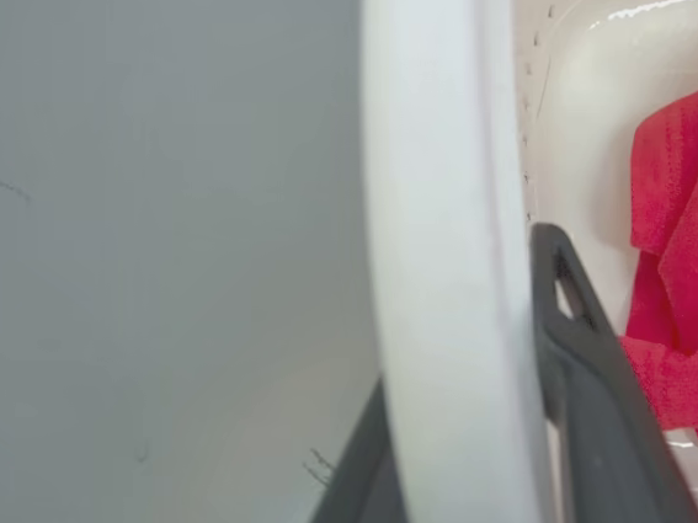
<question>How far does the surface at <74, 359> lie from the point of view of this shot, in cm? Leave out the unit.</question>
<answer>31.9</answer>
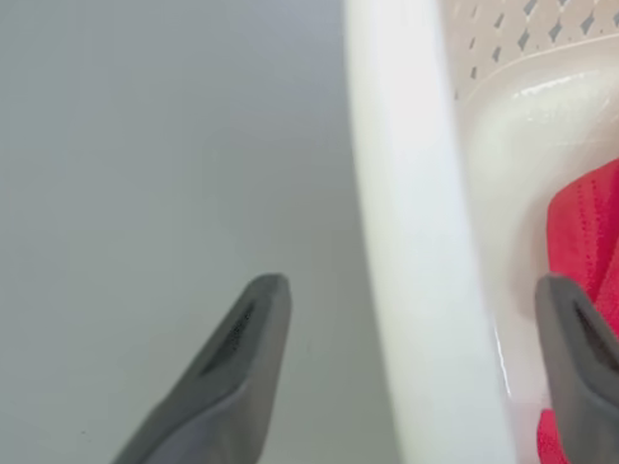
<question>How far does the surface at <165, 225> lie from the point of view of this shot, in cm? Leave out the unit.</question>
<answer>31.1</answer>
